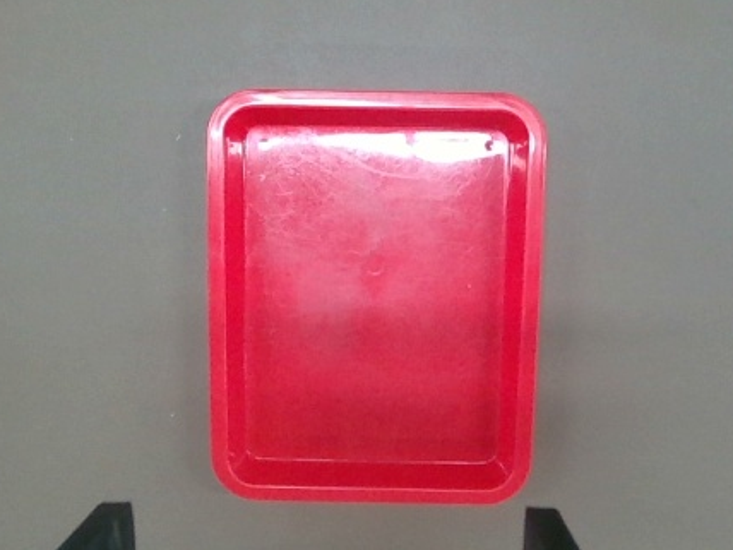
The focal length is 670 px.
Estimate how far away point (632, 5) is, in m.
0.531
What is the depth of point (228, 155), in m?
0.527
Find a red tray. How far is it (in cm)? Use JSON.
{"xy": [372, 295], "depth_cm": 55.7}
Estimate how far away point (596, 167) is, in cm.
54.5
